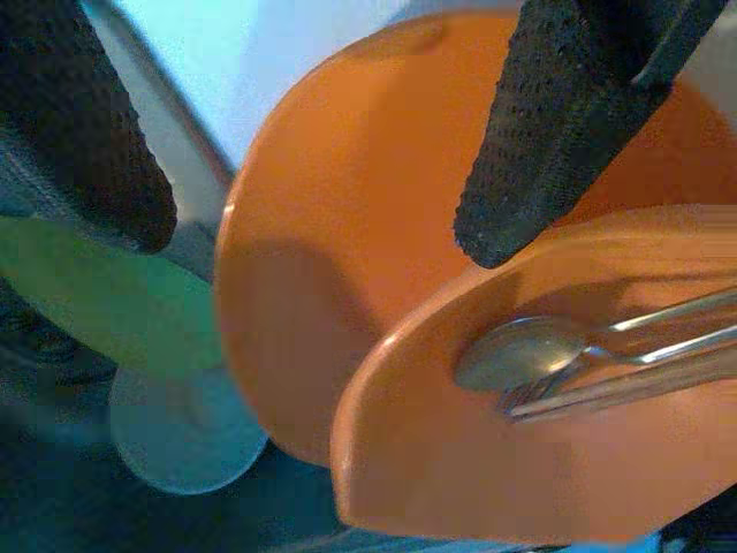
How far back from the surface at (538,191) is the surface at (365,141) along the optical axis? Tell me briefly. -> Roughly 8.4 cm farther from the camera.
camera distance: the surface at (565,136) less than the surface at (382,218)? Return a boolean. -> True
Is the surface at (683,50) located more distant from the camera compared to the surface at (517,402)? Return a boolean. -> False
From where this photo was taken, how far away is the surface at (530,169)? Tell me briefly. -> That's 6.8 cm.
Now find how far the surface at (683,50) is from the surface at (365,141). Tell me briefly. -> 10.8 cm
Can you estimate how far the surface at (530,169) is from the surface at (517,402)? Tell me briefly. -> Around 15.3 cm.
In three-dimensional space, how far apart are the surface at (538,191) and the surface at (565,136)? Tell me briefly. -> About 1.0 cm, straight-line.
